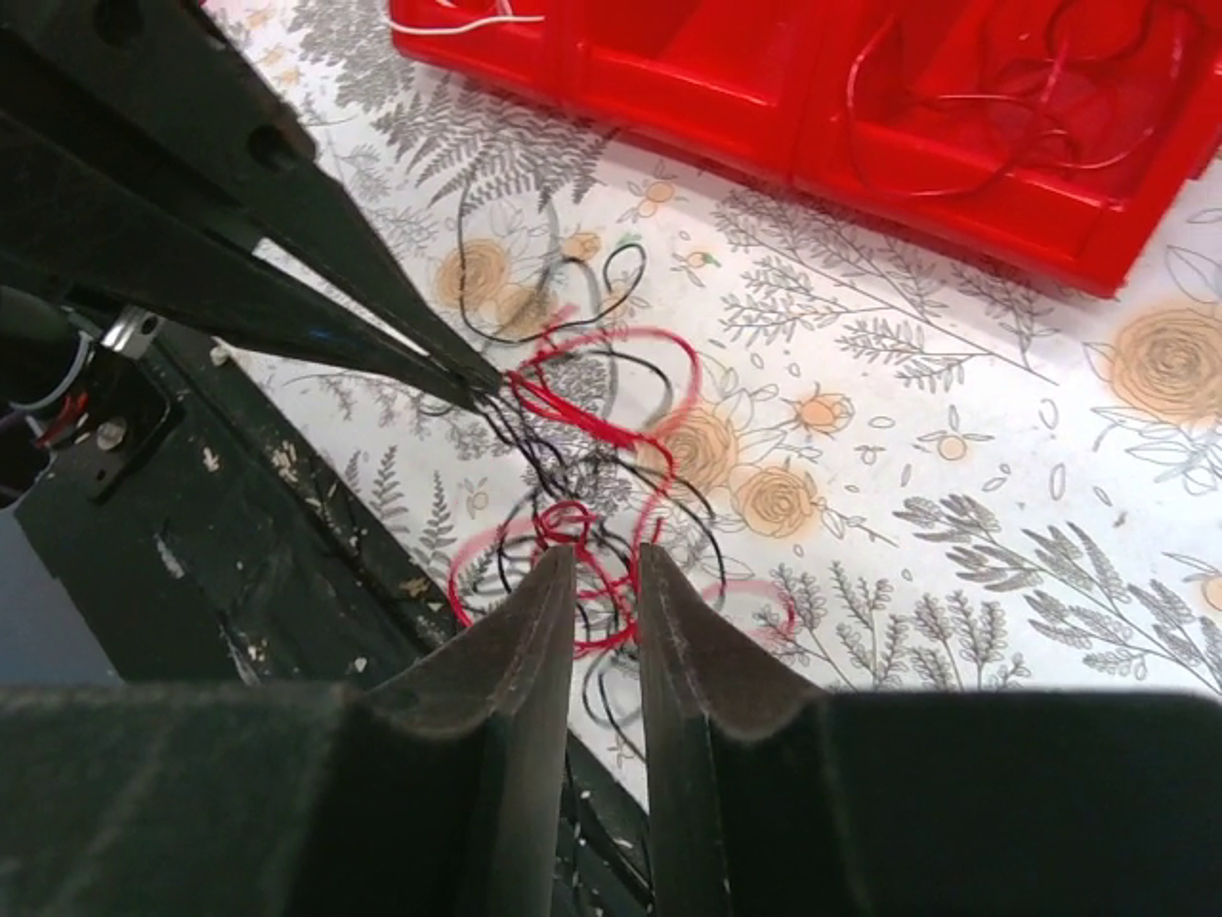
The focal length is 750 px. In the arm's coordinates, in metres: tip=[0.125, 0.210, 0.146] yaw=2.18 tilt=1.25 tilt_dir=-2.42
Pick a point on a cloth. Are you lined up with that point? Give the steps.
Cloth: at (965, 459)
Going straight down, the gripper lands at: (737, 646)
Error right in the image ≈ 0.085 m
Error up in the image ≈ 0.060 m
Image right, in the arm's axes = (cos(yaw), sin(yaw)) = (cos(2.18), sin(2.18)) = (-0.572, 0.820)
Image up, in the arm's axes = (-sin(yaw), cos(yaw)) = (-0.820, -0.572)
Move = error right × image right + error up × image up = 0.085 × (-0.572, 0.820) + 0.060 × (-0.820, -0.572) = (-0.098, 0.035) m
Goal = tip + move = (0.125, 0.210) + (-0.098, 0.035) = (0.027, 0.245) m
Length of the move = √((-0.098)² + 0.035²) = 0.104 m
Lined up (within 0.02 m)? 0.104 ≥ 0.02, so no
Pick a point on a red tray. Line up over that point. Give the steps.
Red tray: at (1131, 106)
Going straight down, the gripper lands at: (737, 646)
Error right in the image ≈ 0.163 m
Error up in the image ≈ 0.191 m
Image right, in the arm's axes = (cos(yaw), sin(yaw)) = (cos(2.18), sin(2.18)) = (-0.572, 0.820)
Image up, in the arm's axes = (-sin(yaw), cos(yaw)) = (-0.820, -0.572)
Move = error right × image right + error up × image up = 0.163 × (-0.572, 0.820) + 0.191 × (-0.820, -0.572) = (-0.250, 0.024) m
Goal = tip + move = (0.125, 0.210) + (-0.250, 0.024) = (-0.125, 0.234) m
Length of the move = √((-0.250)² + 0.024²) = 0.251 m
Already lined up (within 0.02 m)? 0.251 ≥ 0.02, so no
